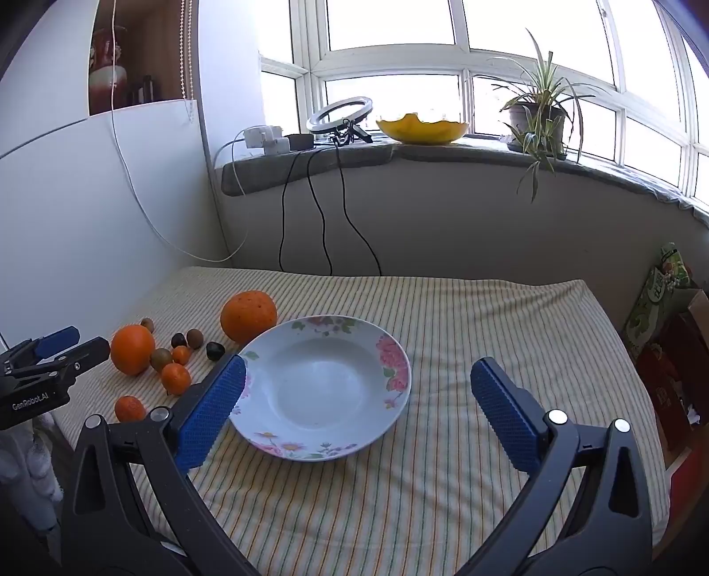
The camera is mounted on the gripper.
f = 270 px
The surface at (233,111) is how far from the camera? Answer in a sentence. I'd estimate 60.9 centimetres.
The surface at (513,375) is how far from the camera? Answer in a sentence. I'd estimate 24.0 centimetres.
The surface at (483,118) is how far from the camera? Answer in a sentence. I'd estimate 98.5 centimetres.
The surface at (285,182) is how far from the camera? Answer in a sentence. I'd estimate 54.1 centimetres.
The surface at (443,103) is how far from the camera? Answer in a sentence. I'd estimate 99.9 centimetres.
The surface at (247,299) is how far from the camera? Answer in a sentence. I'd estimate 31.2 centimetres.
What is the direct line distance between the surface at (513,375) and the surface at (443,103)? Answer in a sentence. They're about 119.7 centimetres apart.
